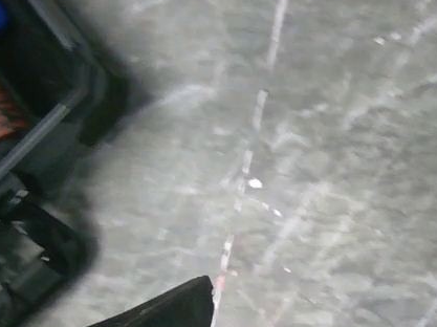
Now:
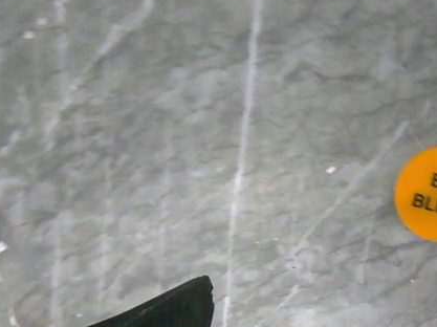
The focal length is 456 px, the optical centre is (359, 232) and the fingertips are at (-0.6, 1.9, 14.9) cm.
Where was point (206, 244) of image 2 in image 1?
[432, 268]
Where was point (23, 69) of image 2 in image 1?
[359, 62]
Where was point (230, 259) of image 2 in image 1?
out of view
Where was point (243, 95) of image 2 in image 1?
out of view
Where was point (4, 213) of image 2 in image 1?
[275, 159]
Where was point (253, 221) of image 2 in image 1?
out of view
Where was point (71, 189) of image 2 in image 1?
[343, 168]
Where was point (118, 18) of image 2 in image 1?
out of view
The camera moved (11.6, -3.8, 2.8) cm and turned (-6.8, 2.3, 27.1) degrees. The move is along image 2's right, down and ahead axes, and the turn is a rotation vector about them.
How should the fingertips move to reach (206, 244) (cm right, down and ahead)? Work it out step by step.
Match in image 1: (432, 268)
Lens distortion: small
Without the rotation = (432, 268) rotated by (6.8, -2.3, -27.1) degrees = (410, 183)
Parallax in x = 410 − 206 = 204 px
Pixels from centre = 410 − 359 = 51 px
Depth = (focal length × move right − pixels from centre × move ahead) ÷ parallax = (456 × 11.6 − 51 × 2.8) ÷ 204 = (5289.6 − 142.8) ÷ 204 = 5146.8 ÷ 204 = 25.2 cm
Right of the camera = (x − centre x) × depth ÷ focal length = (206 − 359) × 25.2 ÷ 456 = -8.5 cm
Down from the camera = (y − centre y) × depth ÷ focal length = (244 − 232) × 25.2 ÷ 456 = 0.7 cm
From the fingertips = (right, down, depth) − fingertips = (-8.5, 0.7, 25.2) − (-0.6, 1.9, 14.9) = (-7.9, -1.2, 10.3) cm
Would closing now pinch that exact spot? no
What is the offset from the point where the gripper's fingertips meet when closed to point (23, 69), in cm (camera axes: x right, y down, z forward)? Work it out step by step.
Match in image 1: (359, 62)
Lens distortion: small
Without the rotation = (359, 62) rotated by (6.8, -2.3, -27.1) degrees = (246, 23)
Parallax in x = 246 − 23 = 223 px
Pixels from centre = 246 − 359 = -113 px
Depth = (focal length × move right − pixels from centre × move ahead) ÷ parallax = (456 × 11.6 − (-113) × 2.8) ÷ 223 = (5289.6 − (-316.4)) ÷ 223 = 5606 ÷ 223 = 25.1 cm
Right of the camera ≈ -18.7 cm
Down from the camera ≈ -9.1 cm
From the fingertips = (right, down, depth) − fingertips = (-18.7, -9.1, 25.1) − (-0.6, 1.9, 14.9) = (-18.1, -11.0, 10.2) cm
Would closing now pinch that exact spot? no
